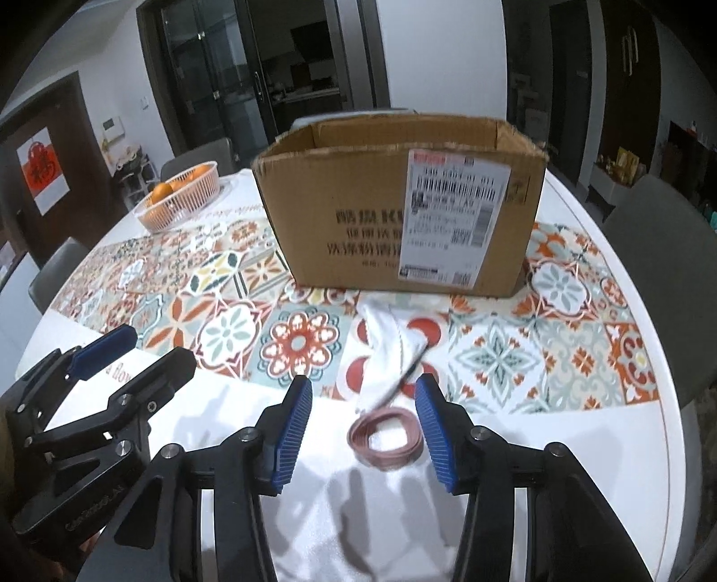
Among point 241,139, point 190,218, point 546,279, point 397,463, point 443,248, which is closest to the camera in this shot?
point 397,463

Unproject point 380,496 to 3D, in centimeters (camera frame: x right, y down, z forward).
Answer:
(1.3, 13.0, 15.9)

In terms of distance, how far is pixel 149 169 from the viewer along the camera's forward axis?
58.57 inches

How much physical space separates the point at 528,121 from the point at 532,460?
143.91 inches

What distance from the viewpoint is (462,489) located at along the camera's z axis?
62 millimetres

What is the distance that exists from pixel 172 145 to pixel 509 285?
2.23m

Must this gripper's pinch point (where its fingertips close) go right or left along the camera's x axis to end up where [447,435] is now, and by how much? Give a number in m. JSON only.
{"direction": "right", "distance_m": 0.026}

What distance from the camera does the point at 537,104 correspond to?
2128 mm

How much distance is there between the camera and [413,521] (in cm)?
14.4

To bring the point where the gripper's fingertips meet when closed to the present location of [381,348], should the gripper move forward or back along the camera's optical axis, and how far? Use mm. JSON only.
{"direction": "forward", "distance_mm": 92}

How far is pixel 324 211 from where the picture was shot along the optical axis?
0.713 ft

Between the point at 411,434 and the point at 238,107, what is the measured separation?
3617 millimetres

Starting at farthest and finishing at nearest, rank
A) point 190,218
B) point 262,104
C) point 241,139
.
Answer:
1. point 241,139
2. point 262,104
3. point 190,218

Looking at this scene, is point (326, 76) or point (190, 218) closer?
point (190, 218)

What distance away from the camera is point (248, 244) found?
15.33 inches

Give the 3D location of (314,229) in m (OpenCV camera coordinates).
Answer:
(-0.042, -0.070, 0.235)

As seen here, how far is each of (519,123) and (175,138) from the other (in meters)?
3.56

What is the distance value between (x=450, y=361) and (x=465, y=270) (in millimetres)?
83

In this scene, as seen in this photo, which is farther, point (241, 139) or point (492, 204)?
point (241, 139)

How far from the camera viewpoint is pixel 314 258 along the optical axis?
0.864 feet

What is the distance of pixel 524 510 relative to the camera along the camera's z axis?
0.431 feet

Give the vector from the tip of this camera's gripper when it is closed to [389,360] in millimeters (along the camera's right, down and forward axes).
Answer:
(20, 5, 87)

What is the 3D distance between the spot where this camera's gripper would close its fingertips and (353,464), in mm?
91

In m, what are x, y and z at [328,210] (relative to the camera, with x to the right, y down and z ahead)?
(-0.028, -0.081, 0.217)

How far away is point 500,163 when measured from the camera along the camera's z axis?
0.15 m

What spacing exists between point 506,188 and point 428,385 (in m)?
0.15

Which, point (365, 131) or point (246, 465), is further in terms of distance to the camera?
point (365, 131)
